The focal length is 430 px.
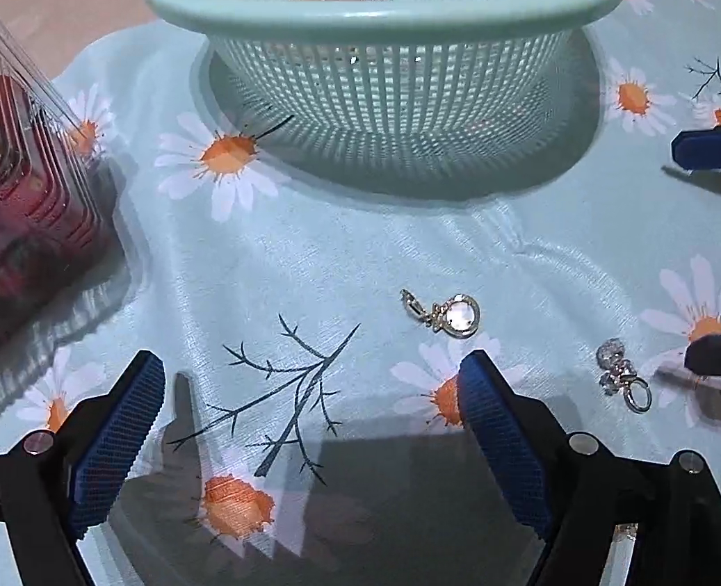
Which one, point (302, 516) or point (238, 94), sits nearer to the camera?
point (302, 516)

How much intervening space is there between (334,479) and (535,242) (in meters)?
0.105

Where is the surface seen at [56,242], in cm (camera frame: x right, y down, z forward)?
(-10.9, -1.5, 12.6)

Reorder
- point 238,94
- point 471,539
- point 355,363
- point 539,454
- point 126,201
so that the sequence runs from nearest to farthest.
point 539,454
point 471,539
point 355,363
point 126,201
point 238,94

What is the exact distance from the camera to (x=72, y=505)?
57 millimetres

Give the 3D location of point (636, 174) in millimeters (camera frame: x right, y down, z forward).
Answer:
(124, -47, 156)

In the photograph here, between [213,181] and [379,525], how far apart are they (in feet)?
0.449

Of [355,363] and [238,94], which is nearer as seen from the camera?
[355,363]

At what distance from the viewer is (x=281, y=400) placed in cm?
12.8

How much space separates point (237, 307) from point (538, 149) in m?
0.137

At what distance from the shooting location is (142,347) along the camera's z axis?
0.438 ft

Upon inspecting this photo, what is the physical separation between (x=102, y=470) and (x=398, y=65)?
5.06 inches

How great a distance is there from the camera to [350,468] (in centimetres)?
11.8

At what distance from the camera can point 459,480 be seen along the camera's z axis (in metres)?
0.116

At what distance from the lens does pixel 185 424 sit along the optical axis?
12.4 centimetres

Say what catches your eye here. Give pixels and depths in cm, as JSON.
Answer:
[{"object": "daisy cloth", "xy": [240, 241], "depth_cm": 14.9}, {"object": "gold clasp pendant", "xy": [448, 315], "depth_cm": 13.8}, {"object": "crystal charm", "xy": [619, 377], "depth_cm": 12.2}]

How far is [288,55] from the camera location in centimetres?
11.3

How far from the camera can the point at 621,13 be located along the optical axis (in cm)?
19.8
